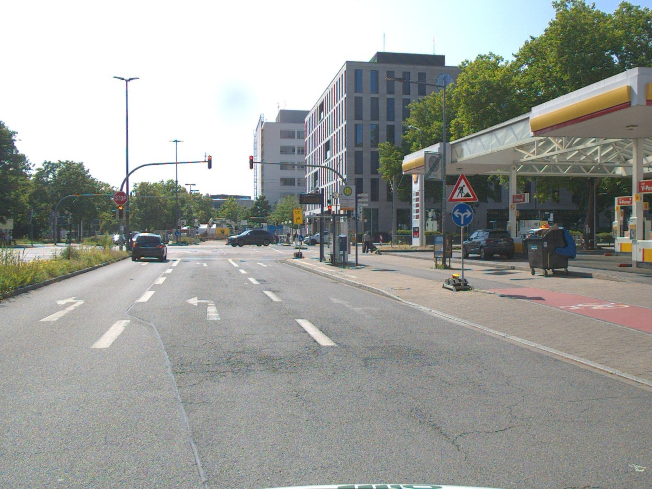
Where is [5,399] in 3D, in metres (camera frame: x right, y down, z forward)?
(-2.93, 1.36, 6.17)

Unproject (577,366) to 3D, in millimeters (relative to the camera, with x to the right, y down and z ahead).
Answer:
(3104, 1438, 8016)

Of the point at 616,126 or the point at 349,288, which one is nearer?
the point at 349,288

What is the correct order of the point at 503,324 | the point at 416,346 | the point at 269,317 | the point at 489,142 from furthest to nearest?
the point at 489,142
the point at 269,317
the point at 503,324
the point at 416,346

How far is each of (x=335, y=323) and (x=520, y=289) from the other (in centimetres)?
710

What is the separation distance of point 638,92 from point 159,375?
1707 centimetres

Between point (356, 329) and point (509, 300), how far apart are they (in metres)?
5.31

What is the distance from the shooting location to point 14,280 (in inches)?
627

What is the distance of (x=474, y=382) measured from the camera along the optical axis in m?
7.17

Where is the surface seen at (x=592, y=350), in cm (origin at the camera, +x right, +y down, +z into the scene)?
(375, 142, 910)

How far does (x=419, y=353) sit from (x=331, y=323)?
3097mm

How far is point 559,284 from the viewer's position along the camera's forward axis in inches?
711

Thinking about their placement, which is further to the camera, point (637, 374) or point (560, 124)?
point (560, 124)

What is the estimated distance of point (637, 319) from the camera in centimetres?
1150

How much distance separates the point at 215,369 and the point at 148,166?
131 feet

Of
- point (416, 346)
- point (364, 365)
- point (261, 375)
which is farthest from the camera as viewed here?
point (416, 346)

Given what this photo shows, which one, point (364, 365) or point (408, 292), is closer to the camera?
point (364, 365)

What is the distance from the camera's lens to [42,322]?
1150 centimetres

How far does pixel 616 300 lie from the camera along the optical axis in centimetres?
1416

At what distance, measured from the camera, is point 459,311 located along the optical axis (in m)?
13.8

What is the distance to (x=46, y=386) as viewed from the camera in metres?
6.77

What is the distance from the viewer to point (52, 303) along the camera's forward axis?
14621 mm

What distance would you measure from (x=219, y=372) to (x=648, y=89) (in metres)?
16.7
